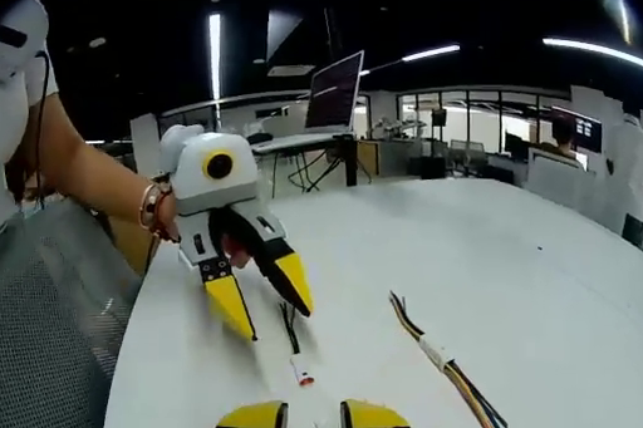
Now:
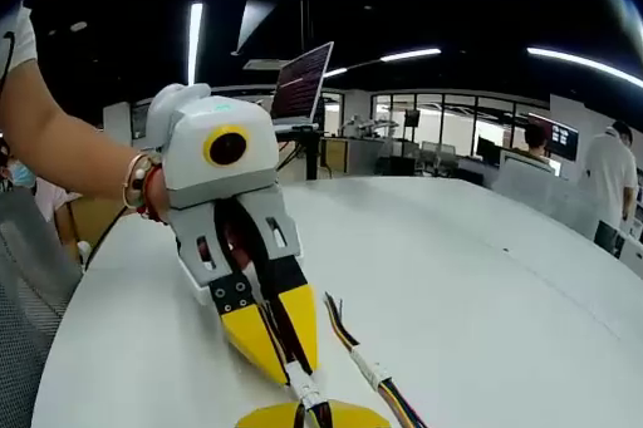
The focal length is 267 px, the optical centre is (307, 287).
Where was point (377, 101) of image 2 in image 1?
[402, 101]
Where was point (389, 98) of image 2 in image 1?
[414, 98]
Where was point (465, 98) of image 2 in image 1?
[488, 93]
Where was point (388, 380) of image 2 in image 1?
[452, 362]
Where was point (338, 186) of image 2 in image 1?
[376, 190]
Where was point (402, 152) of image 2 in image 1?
[432, 152]
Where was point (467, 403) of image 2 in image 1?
[514, 381]
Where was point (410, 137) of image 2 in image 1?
[438, 136]
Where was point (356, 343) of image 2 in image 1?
[421, 333]
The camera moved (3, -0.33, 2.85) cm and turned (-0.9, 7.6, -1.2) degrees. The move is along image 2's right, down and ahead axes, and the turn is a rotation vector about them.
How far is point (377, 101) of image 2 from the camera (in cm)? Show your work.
Match in image 1: (402, 101)
Lens distortion: too large to triangulate
Estimated depth ≈ 507.8 cm
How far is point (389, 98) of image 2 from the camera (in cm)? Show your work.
Match in image 1: (414, 98)
Lens distortion: too large to triangulate
Estimated depth ≈ 485.2 cm
